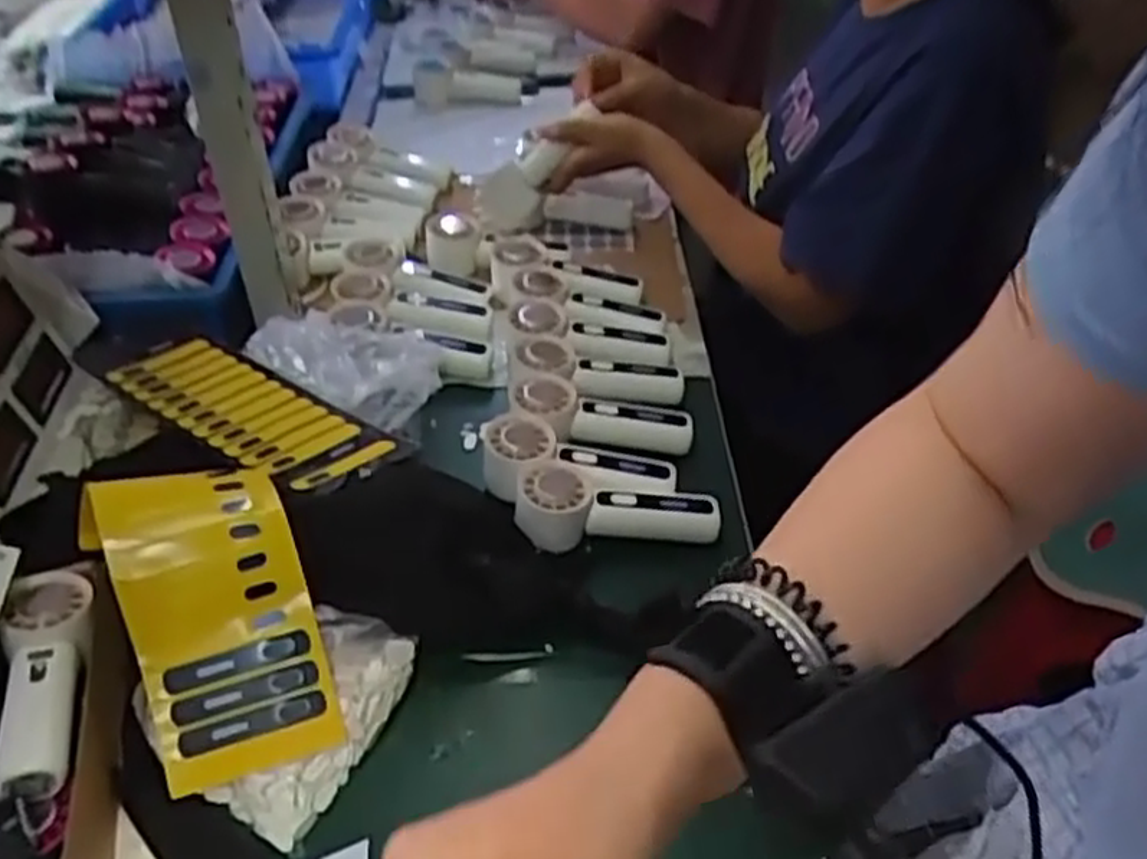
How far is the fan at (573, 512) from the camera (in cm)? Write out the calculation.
Opposite edges: (517, 489), (718, 537)
Actual size ~ 16.1 cm
Apparent size = sqrt((718 - 517)**2 + (537 - 489)**2) = 207 px
Focal length ~ 990 px
Distance = focal length * actual size / apparent size = 990 * 16.1 / 207 = 77.0 cm
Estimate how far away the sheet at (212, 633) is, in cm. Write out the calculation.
Opposite edges: (164, 475), (262, 771)
Actual size ~ 20.1 cm
Apparent size = sqrt((262 - 164)**2 + (771 - 475)**2) = 312 px
Distance = focal length * actual size / apparent size = 990 * 20.1 / 312 = 63.8 cm
